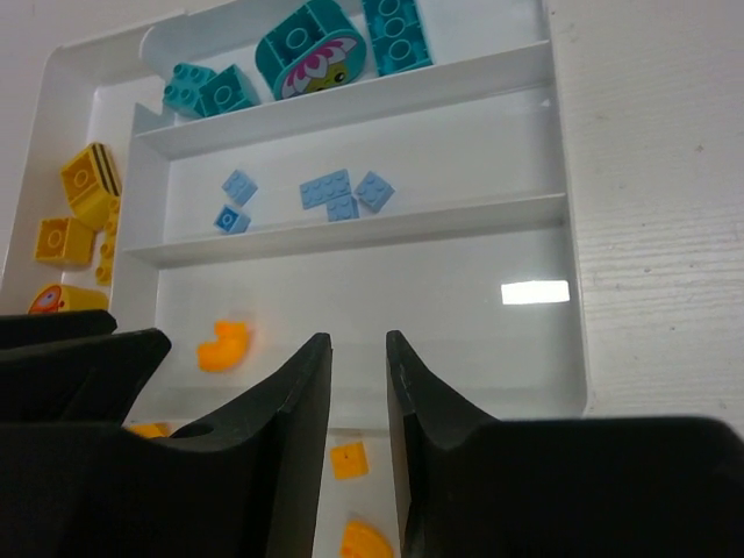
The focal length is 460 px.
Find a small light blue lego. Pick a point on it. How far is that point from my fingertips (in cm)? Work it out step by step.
Where the fingertips would meet: at (358, 341), depth ≈ 14.9 cm
Small light blue lego: at (238, 186), depth ≈ 29.3 cm
Ahead = object depth − fingertip depth = 29.3 − 14.9 = 14.4 cm
Right of the fingertips ≈ -8.1 cm
Down from the fingertips ≈ -8.0 cm
Distance = √(ahead² + right² + down²) = √(14.4² + (-8.1)² + (-8.0)²) = 18.4 cm
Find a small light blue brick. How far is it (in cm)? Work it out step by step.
Position in the image: (316, 192)
Opposite edges: (301, 197), (349, 180)
Size in the image = √((349 − 301)² + (197 − 180)²) = 51 px
Physical size ≈ 3.2 cm
Depth = focal length × physical size ÷ size in the image = 460 × 3.2 ÷ 51 = 28.9 cm
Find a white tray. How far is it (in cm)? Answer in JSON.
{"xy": [463, 134], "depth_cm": 25.9}
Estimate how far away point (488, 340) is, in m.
0.233
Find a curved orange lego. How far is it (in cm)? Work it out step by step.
Position in the image: (217, 355)
Opposite edges: (223, 321), (223, 370)
Size in the image = 370 − 321 = 49 px
Physical size ≈ 2.9 cm
Depth = focal length × physical size ÷ size in the image = 460 × 2.9 ÷ 49 = 27.2 cm
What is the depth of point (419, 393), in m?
0.092
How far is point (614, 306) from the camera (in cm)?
21.8
